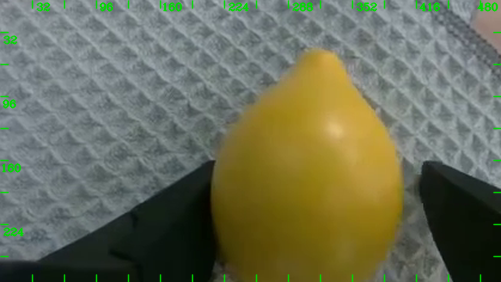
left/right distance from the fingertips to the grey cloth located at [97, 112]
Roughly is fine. left by 66 millimetres
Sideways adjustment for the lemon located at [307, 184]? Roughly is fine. left by 8 millimetres
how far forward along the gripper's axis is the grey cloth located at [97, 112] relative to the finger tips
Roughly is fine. approximately 5 millimetres
